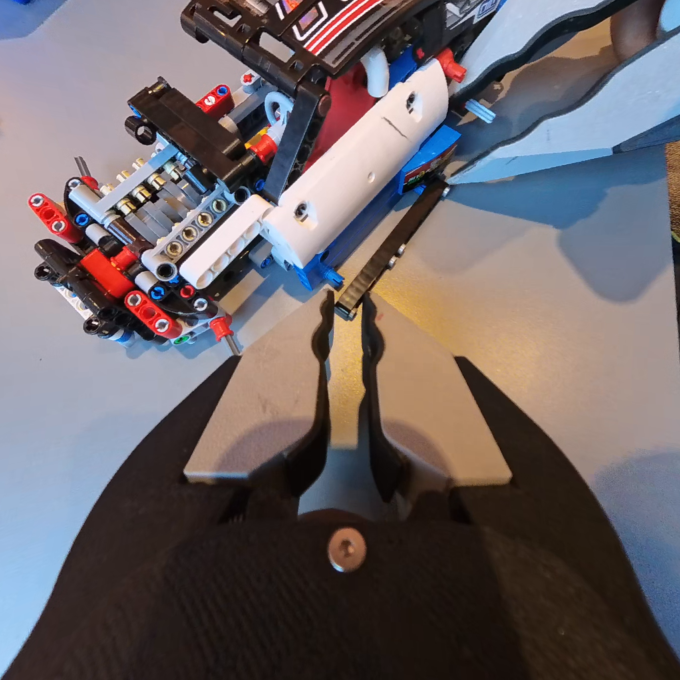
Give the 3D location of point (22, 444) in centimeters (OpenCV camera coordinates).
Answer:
(-13.5, 4.4, 14.5)

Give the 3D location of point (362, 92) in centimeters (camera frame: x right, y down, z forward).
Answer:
(0.9, -9.8, 12.2)

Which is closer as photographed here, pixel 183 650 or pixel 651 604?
pixel 183 650

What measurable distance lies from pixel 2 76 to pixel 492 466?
308mm

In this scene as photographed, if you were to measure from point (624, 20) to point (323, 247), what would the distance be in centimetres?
16.8

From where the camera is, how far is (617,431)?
0.139m

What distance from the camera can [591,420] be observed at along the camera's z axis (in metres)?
0.141

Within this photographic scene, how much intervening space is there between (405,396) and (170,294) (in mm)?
101

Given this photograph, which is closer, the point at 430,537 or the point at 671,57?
the point at 430,537

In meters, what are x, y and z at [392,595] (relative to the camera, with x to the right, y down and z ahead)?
(0.007, 0.036, 0.047)

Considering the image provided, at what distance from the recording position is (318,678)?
4.1 centimetres

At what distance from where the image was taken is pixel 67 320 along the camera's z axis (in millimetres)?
155

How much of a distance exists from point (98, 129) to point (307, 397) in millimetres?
202

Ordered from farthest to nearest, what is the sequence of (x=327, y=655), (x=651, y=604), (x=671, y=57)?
(x=651, y=604) > (x=671, y=57) > (x=327, y=655)

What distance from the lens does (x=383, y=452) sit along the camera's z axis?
0.073 metres

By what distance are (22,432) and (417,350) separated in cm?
17.1

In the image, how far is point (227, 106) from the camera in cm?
14.8

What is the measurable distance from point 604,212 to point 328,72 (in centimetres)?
15.5

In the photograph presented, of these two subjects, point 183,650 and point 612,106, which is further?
point 612,106

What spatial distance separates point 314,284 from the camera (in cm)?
14.6

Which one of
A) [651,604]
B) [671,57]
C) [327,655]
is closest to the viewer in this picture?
[327,655]

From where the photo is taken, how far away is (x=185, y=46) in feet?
0.606

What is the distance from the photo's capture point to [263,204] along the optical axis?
0.365 feet
